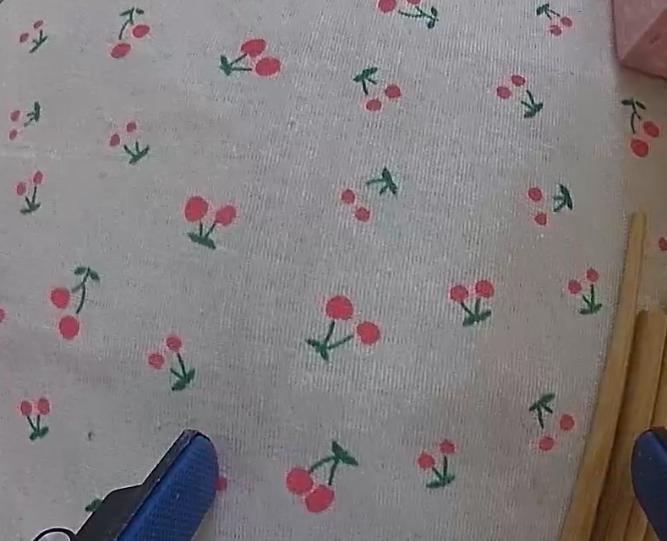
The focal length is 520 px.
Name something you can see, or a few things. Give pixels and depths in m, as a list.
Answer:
- cherry-print tablecloth (259, 121): 0.130 m

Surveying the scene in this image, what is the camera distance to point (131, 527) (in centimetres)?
8.0

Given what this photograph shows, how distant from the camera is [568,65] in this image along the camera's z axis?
0.431 feet

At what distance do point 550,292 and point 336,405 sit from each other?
0.194ft

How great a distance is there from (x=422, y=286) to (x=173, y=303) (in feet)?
0.197

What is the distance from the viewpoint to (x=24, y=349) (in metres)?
0.121

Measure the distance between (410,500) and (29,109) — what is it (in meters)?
0.152

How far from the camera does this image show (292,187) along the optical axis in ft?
0.415

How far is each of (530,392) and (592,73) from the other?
93 millimetres

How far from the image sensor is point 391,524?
11.3 cm

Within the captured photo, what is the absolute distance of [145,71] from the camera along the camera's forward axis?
0.437 feet

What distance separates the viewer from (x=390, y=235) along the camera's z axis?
4.88 inches

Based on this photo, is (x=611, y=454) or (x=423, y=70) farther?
(x=423, y=70)

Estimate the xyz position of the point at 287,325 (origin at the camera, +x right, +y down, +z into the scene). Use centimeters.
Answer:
(-1.1, 1.3, 12.1)

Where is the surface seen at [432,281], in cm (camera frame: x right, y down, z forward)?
(2.3, 0.3, 12.2)

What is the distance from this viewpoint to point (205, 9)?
136 mm
